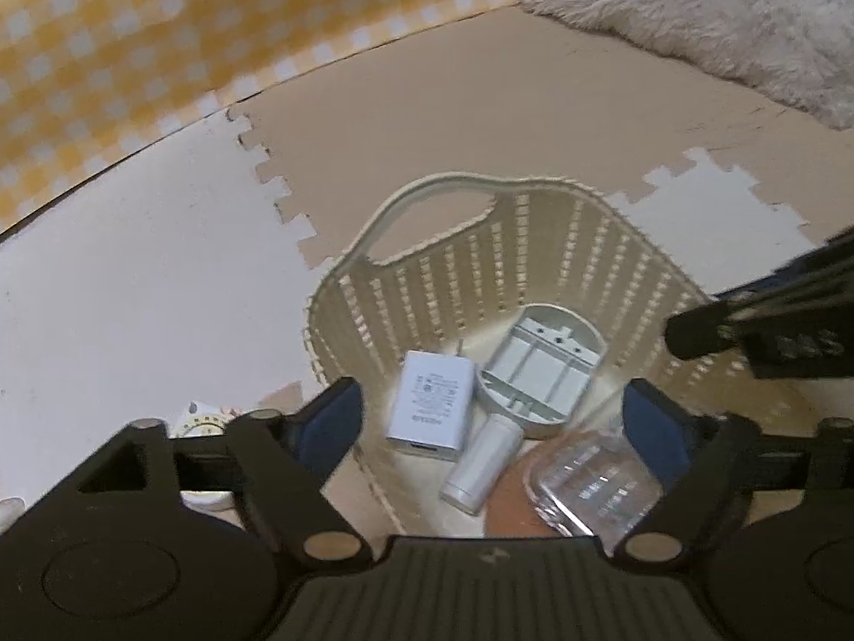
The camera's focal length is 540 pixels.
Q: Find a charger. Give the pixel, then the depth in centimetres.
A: (x=431, y=404), 24 cm
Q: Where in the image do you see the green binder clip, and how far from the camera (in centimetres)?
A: not in frame
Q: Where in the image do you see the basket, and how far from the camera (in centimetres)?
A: (x=571, y=233), 25 cm
